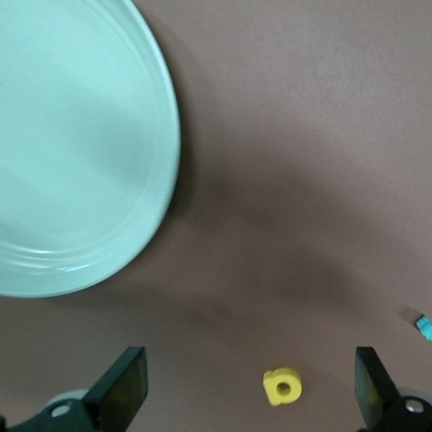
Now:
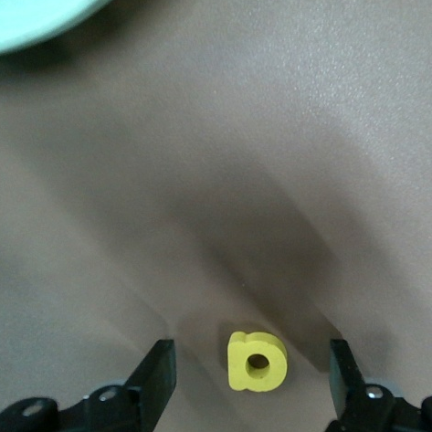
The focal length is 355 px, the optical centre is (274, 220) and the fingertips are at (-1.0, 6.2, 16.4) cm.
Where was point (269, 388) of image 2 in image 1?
[292, 400]
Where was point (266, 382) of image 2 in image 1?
[290, 397]
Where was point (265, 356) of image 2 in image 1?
[286, 382]
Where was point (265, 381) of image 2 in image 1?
[289, 397]
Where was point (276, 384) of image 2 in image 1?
[296, 398]
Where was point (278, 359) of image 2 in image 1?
[294, 382]
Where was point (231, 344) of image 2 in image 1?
[265, 379]
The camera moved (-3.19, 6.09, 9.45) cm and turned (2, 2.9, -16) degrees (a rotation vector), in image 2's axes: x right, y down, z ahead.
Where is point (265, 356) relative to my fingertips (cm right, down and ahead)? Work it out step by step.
Match in image 1: (286, 382)
Lens distortion: small
With the camera's turn undone = (286, 382) rotated by (-2, -2.9, 16) degrees = (221, 392)
Parallax in x = 221 - 265 = -44 px
Pixels from centre = 221 - 274 = -53 px
Depth = (focal length * move right - pixels from centre * move ahead) / parallax = (355 * (-3.19) - (-53) * 9.45) / (-44) = (-1132.45 - (-500.85)) / (-44) = -631.6 / (-44) = 14.4 cm
Right of the camera = (x - centre x) * depth / focal length = (265 - 274) * 14.4 / 355 = -0.4 cm
Down from the camera = (y - centre y) * depth / focal length = (356 - 220) * 14.4 / 355 = 5.5 cm
Offset = (right, down, depth) - fingertips = (-0.4, 5.5, 14.4) - (-1.0, 6.2, 16.4) = (0.6, -0.7, -2.0) cm
Between the fingers? yes
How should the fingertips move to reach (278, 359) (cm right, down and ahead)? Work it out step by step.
Match in image 1: (294, 382)
Lens distortion: small
With the camera's turn undone = (294, 382) rotated by (-2, -2.9, 16) degrees = (228, 394)
Parallax in x = 228 - 278 = -50 px
Pixels from centre = 228 - 274 = -46 px
Depth = (focal length * move right - pixels from centre * move ahead) / parallax = (355 * (-3.19) - (-46) * 9.45) / (-50) = (-1132.45 - (-434.7)) / (-50) = -697.75 / (-50) = 14.0 cm
Right of the camera = (x - centre x) * depth / focal length = (278 - 274) * 14.0 / 355 = 0.2 cm
Down from the camera = (y - centre y) * depth / focal length = (359 - 220) * 14.0 / 355 = 5.5 cm
Offset = (right, down, depth) - fingertips = (0.2, 5.5, 14.0) - (-1.0, 6.2, 16.4) = (1.2, -0.7, -2.4) cm
Between the fingers? yes
